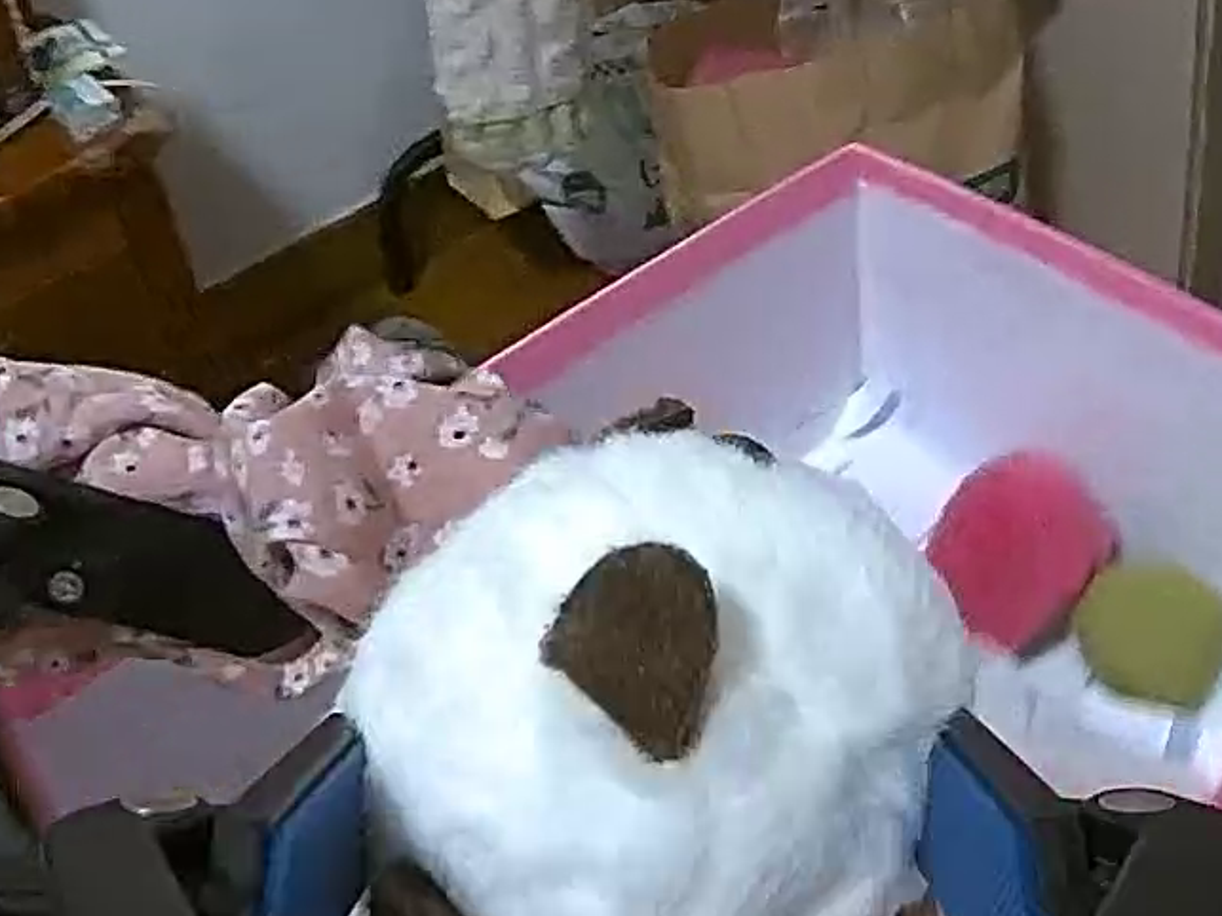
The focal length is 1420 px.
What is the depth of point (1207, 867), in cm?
8.7
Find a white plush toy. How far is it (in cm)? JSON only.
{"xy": [654, 706], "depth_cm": 11.9}
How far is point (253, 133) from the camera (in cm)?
156.3
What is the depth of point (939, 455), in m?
0.457
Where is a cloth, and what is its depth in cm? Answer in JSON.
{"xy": [337, 483], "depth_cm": 19.2}
